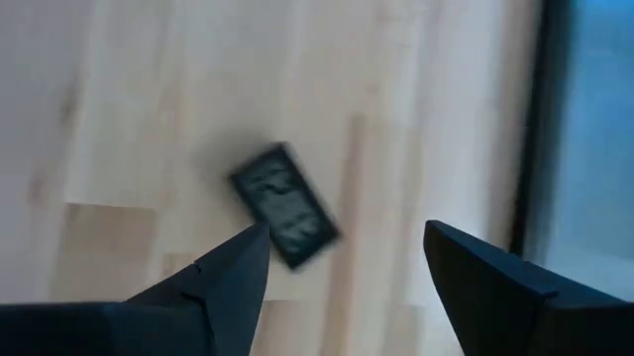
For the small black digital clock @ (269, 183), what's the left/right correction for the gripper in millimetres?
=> left 37
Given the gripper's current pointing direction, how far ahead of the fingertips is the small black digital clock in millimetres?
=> 53
